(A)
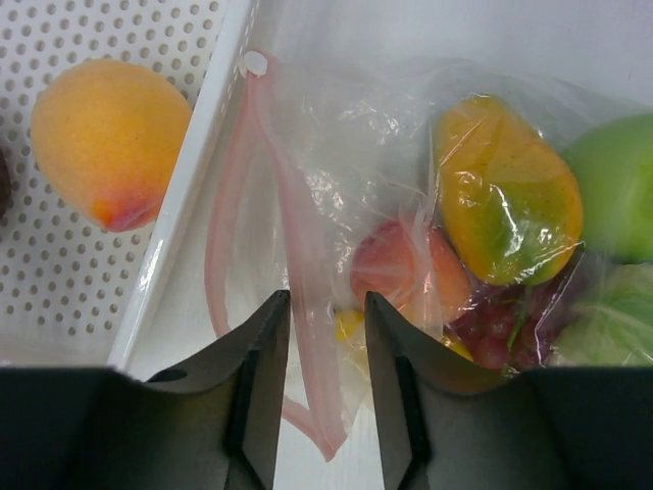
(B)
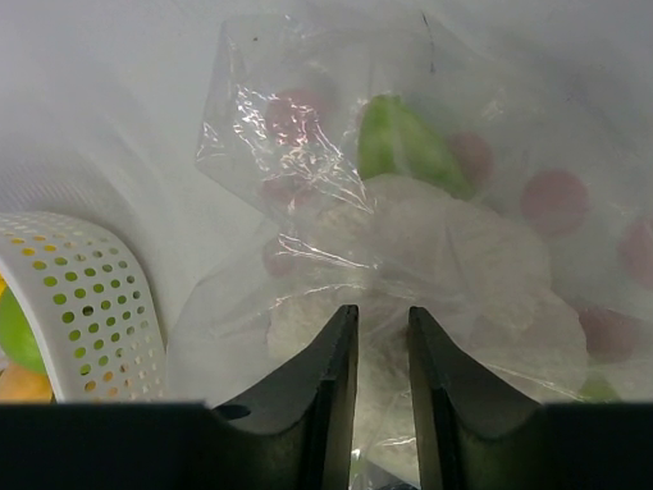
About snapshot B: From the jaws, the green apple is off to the left as seen in the photo.
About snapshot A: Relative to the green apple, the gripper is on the left.
